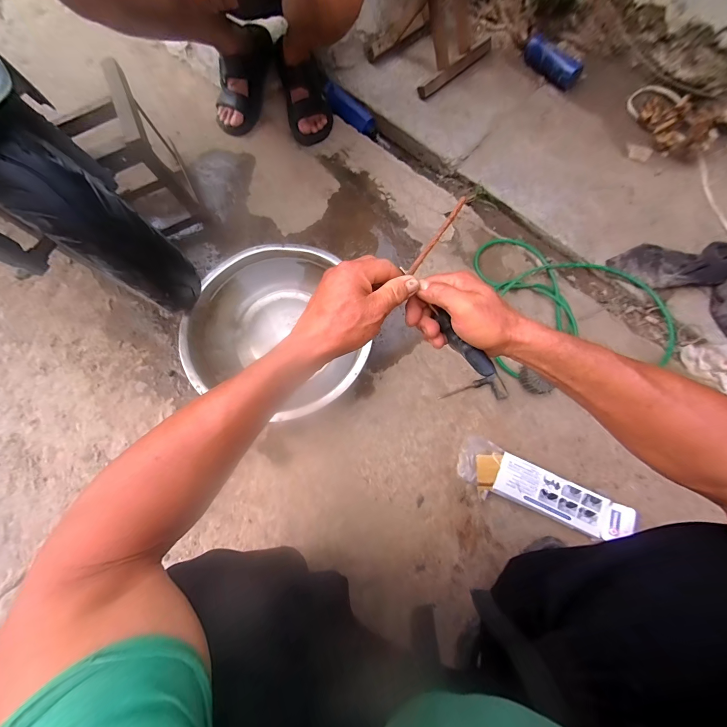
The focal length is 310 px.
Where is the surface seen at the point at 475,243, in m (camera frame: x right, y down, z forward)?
(0.287, -0.306, 0.791)

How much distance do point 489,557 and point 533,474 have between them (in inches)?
7.16

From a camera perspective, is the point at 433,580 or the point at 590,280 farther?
the point at 590,280

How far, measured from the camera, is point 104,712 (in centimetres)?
14.2

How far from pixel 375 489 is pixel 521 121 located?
1089mm

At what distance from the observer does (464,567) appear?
59.9 cm

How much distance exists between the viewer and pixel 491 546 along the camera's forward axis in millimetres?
609

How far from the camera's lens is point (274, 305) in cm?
71.3

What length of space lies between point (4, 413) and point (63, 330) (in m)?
0.21

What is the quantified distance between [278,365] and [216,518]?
522mm

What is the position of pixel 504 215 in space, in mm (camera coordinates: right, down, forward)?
(378, -395, 829)

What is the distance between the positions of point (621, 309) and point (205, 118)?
1.26 m

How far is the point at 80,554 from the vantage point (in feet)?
0.67

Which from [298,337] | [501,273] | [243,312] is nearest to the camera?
[298,337]

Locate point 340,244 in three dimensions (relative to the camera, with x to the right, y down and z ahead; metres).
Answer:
(-0.059, -0.300, 0.783)

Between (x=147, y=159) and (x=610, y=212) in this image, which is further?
(x=610, y=212)

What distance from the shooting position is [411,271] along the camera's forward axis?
323 millimetres

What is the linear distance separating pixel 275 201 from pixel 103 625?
2.863 feet

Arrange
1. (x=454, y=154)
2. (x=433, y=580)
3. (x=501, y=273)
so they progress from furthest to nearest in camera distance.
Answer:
(x=454, y=154) > (x=501, y=273) > (x=433, y=580)

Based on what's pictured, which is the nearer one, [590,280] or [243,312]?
[243,312]

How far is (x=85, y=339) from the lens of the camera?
73.2 cm

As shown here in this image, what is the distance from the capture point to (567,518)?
0.59 m

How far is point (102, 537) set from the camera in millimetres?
210
